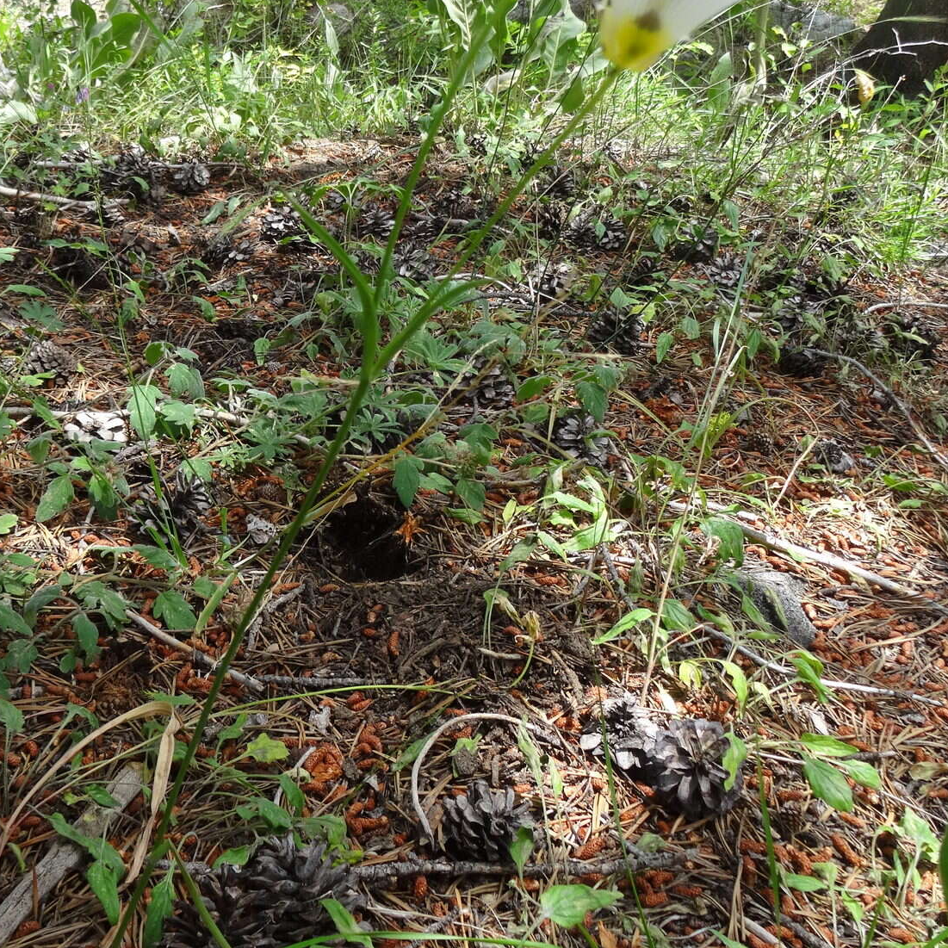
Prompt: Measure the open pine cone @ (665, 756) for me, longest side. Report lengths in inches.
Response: 3.1 in

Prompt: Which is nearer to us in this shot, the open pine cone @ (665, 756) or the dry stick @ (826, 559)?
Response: the open pine cone

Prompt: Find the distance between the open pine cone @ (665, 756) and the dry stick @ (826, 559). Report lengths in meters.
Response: 0.240 m

